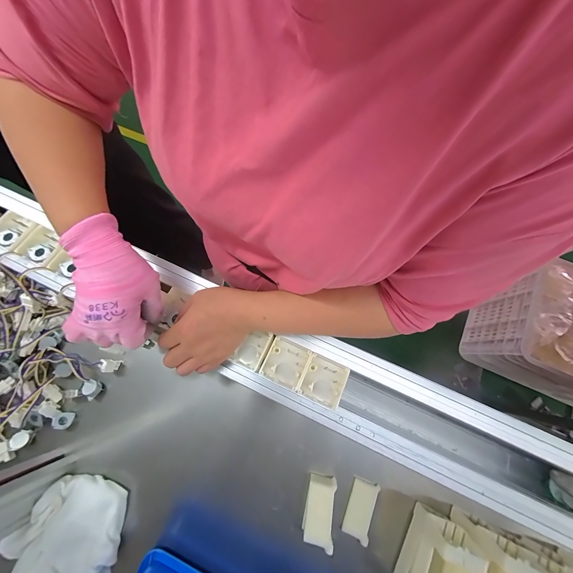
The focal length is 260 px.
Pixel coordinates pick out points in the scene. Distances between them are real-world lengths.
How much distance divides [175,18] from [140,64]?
5.1 centimetres

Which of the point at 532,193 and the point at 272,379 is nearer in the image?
the point at 532,193

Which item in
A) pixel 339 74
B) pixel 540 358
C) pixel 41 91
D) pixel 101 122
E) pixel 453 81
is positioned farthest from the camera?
pixel 540 358

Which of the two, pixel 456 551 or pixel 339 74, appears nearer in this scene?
pixel 339 74

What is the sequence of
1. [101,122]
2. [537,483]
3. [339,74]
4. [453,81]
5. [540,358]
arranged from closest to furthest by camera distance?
1. [453,81]
2. [339,74]
3. [101,122]
4. [537,483]
5. [540,358]

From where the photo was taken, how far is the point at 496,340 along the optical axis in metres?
0.932

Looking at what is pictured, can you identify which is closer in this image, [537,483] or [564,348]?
[537,483]

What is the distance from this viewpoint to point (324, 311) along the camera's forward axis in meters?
0.300

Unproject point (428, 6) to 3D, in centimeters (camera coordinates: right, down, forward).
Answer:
(6.5, -12.9, 12.0)

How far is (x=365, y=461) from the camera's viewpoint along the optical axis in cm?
61.0

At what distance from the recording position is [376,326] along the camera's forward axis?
0.295 metres

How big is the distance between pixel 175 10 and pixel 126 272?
20.7cm

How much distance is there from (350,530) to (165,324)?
40.2 centimetres

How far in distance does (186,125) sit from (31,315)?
0.479 m

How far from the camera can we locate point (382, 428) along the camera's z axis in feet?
1.021

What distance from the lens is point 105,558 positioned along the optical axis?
359mm

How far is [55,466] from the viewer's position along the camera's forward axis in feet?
1.308

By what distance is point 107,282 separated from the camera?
25.4 cm

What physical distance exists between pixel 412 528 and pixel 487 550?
0.295 feet

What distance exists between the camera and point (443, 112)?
0.133 meters

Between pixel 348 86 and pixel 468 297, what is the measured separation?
194 mm

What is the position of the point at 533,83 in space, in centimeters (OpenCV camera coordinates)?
(11.3, -9.3, 12.0)

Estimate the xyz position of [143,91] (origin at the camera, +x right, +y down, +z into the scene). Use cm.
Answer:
(-11.1, -15.2, 20.3)
